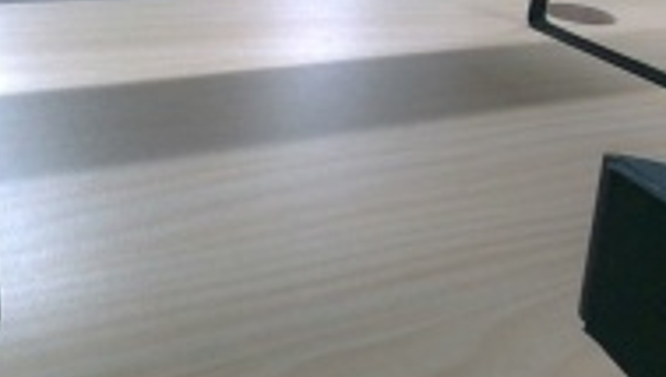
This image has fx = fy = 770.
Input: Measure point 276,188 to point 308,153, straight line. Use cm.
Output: 4
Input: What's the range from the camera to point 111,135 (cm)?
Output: 35
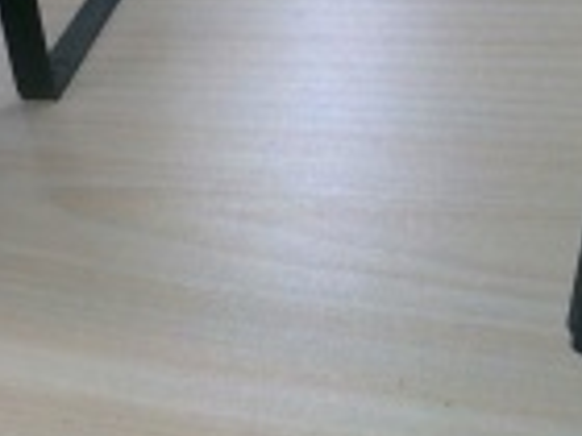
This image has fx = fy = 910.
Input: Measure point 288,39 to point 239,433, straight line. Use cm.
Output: 20
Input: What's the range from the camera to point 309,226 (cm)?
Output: 27
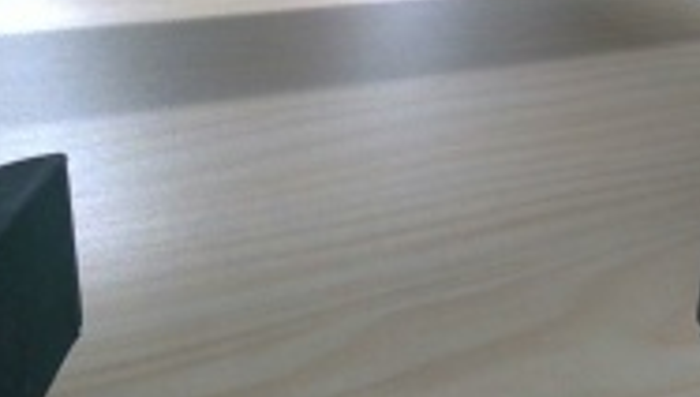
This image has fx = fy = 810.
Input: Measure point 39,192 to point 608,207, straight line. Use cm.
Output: 24
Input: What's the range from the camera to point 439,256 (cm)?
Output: 26
